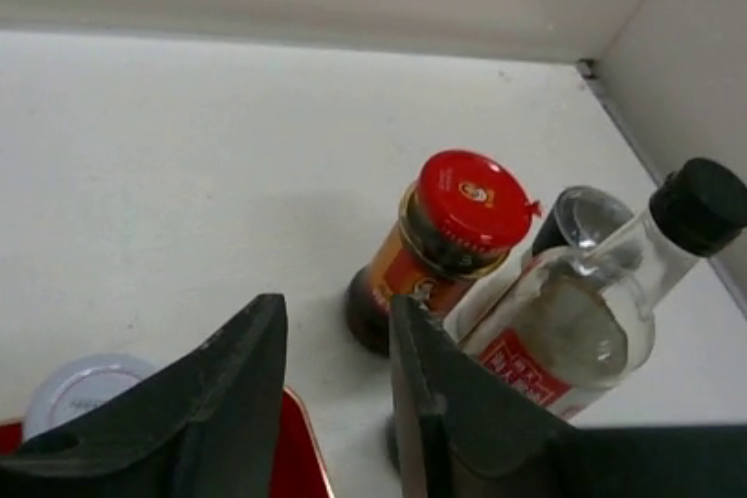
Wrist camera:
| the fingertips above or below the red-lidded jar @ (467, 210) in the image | Below. |
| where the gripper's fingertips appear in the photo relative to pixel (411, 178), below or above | Below. |
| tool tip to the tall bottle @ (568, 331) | 17cm. |
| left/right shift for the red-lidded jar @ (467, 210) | Right by 6cm. |
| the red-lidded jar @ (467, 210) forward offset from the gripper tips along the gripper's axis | 16cm. |
